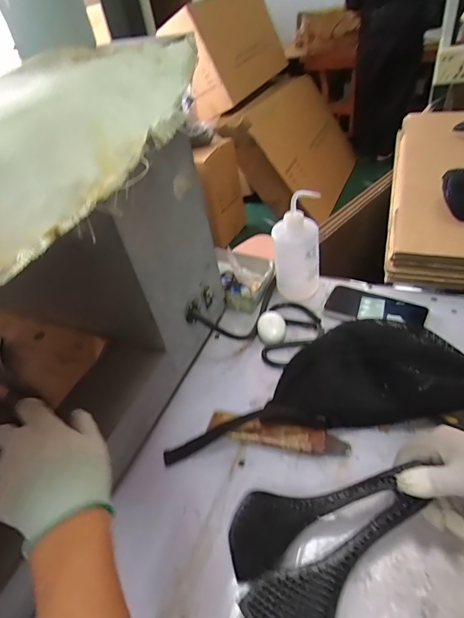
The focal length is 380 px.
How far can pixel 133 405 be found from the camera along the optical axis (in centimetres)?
53.1

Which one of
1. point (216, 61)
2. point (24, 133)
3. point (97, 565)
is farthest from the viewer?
point (216, 61)

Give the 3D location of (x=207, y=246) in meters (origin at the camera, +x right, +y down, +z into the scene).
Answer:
(-0.038, -0.100, 0.606)

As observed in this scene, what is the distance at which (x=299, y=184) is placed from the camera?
214.2 cm

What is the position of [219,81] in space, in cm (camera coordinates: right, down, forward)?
(-7.2, -135.9, 226.3)

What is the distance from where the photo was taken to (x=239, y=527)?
42.0 centimetres

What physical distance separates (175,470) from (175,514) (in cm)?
5.4

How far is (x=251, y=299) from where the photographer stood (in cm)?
67.8

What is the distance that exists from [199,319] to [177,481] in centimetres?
22.9

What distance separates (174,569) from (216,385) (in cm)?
24.7

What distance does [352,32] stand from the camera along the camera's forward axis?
203.4 cm

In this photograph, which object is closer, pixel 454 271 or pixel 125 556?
pixel 125 556

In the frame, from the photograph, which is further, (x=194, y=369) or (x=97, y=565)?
(x=194, y=369)

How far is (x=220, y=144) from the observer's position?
6.617 feet

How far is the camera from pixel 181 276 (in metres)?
0.544

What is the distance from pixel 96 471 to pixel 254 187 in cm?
209.2

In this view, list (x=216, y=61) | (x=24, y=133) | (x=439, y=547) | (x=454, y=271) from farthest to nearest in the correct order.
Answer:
(x=216, y=61)
(x=454, y=271)
(x=439, y=547)
(x=24, y=133)

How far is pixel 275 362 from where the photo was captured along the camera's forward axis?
1.987 ft

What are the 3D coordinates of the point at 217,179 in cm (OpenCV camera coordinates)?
(-7.6, -69.8, 204.7)

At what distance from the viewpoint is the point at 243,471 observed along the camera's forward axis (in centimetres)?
48.9

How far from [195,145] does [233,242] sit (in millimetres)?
589

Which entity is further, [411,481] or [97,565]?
[411,481]

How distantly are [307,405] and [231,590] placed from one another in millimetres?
222
